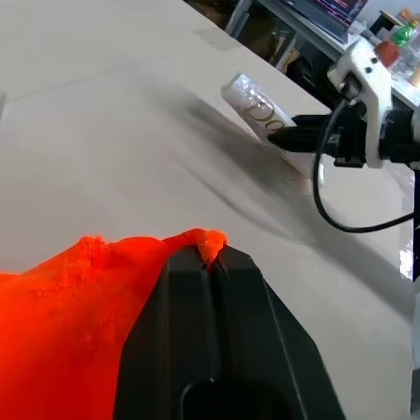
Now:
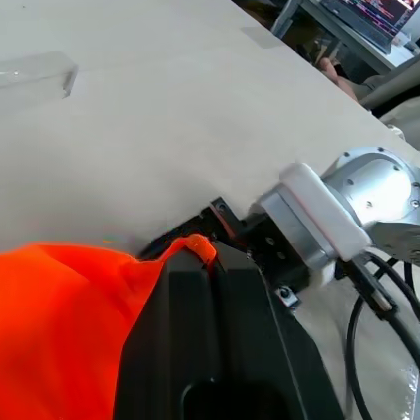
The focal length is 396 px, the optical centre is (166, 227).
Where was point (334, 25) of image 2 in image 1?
[290, 17]
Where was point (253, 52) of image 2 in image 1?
[208, 56]
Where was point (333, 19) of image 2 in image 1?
[289, 11]
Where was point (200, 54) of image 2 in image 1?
[150, 65]
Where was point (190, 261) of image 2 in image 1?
on the gripper
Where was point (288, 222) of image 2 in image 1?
hidden
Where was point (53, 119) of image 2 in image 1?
out of view
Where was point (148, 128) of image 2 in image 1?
[92, 162]
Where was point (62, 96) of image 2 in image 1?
out of view
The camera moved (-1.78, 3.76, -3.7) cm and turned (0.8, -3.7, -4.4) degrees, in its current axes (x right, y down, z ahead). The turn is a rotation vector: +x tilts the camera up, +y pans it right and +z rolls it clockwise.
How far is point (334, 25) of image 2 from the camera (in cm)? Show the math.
In image 1: (290, 17)
Lens distortion: small
Without the rotation = (290, 17) rotated by (-0.8, 3.7, 4.4) degrees = (334, 30)
Parallax in y = 30 - 25 = 5 px, too small to triangulate
Depth ≈ 129.2 cm
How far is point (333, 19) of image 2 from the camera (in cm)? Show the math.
In image 1: (289, 11)
Lens distortion: small
Without the rotation = (289, 11) rotated by (-0.8, 3.7, 4.4) degrees = (333, 24)
Parallax in y = 24 - 19 = 5 px, too small to triangulate
Depth ≈ 128.8 cm
